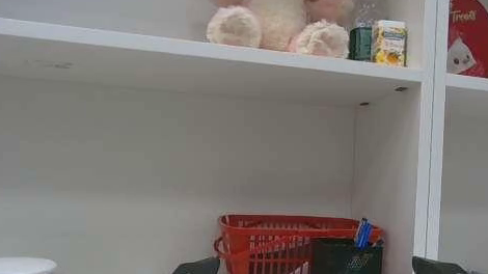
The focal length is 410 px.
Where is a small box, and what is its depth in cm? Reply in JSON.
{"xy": [388, 35], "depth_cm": 59.1}
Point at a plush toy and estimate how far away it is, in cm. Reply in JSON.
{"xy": [279, 4], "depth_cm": 61.5}
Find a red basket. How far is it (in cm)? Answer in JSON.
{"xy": [264, 248], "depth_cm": 55.7}
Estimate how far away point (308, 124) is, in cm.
75.9
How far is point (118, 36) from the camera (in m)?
0.461
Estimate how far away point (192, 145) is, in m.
0.709
